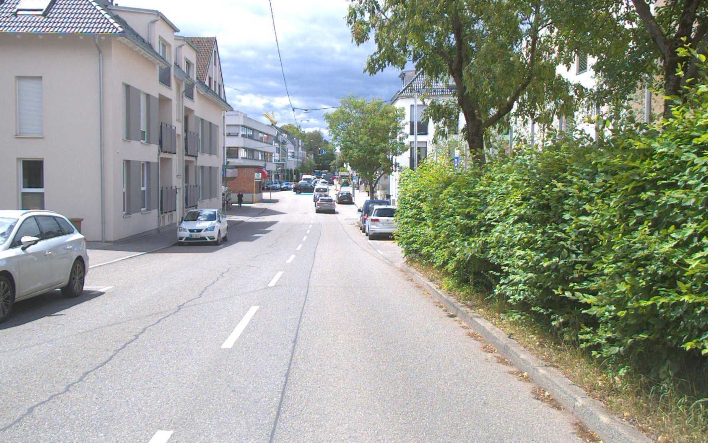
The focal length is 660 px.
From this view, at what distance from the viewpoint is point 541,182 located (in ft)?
21.8

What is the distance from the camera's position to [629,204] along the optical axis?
449cm

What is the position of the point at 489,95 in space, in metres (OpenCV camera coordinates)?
(2.08, -1.84, 10.06)

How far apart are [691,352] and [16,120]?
83.0 feet

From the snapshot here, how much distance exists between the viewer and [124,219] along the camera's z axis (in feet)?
85.3

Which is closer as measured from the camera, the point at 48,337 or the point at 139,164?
the point at 48,337

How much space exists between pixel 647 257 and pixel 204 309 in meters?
6.84

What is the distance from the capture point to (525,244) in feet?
23.2

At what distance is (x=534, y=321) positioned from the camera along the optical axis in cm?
778

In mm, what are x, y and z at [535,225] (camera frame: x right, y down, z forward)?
(1883, 37, 6829)

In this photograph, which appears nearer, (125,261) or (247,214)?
(125,261)

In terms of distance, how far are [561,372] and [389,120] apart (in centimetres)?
3973

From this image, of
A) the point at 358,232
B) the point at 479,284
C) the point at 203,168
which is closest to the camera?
the point at 479,284

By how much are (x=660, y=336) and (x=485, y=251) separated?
464 centimetres

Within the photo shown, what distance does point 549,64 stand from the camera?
976 cm

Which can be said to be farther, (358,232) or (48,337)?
(358,232)

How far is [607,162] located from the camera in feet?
16.3

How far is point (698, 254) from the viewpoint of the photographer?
3.77 meters

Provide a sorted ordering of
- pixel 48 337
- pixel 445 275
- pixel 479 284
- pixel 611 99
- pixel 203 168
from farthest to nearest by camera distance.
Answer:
pixel 203 168 > pixel 445 275 > pixel 479 284 > pixel 48 337 > pixel 611 99

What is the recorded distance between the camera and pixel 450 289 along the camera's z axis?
11.3m

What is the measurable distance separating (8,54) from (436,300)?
66.4ft

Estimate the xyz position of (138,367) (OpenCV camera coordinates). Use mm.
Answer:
(-2026, 1306, 6183)

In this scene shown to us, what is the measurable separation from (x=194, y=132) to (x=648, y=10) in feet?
118
